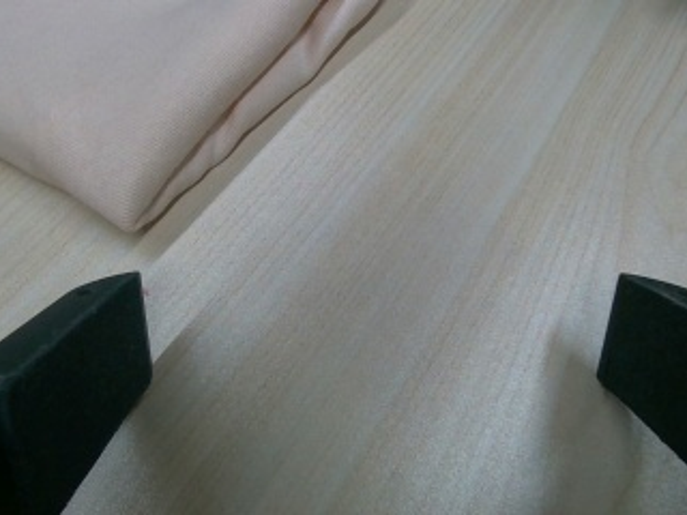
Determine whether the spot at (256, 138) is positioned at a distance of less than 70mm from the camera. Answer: No
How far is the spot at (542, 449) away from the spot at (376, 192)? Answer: The distance is about 67mm.
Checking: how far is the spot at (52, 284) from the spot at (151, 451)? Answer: approx 46mm
